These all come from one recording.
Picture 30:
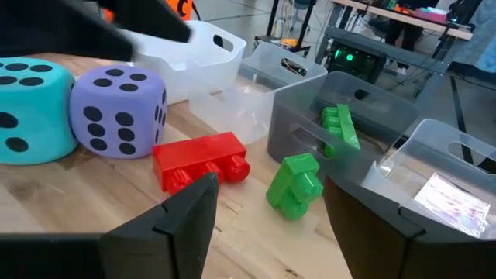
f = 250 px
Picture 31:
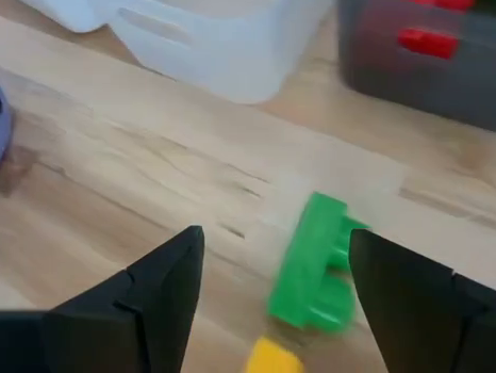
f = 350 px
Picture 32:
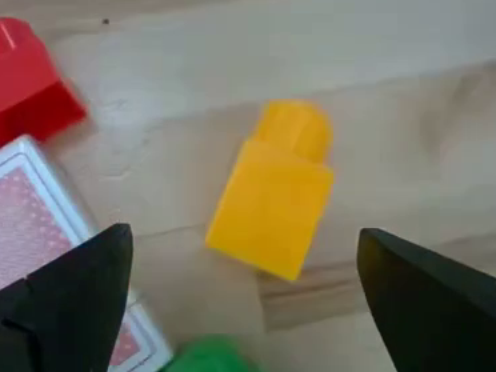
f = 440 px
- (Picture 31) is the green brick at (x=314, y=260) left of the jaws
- No
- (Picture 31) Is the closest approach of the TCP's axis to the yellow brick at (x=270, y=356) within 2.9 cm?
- No
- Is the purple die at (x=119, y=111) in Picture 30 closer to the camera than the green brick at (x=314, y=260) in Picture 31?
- No
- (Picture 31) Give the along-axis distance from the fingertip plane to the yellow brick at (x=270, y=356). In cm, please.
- 2.0 cm
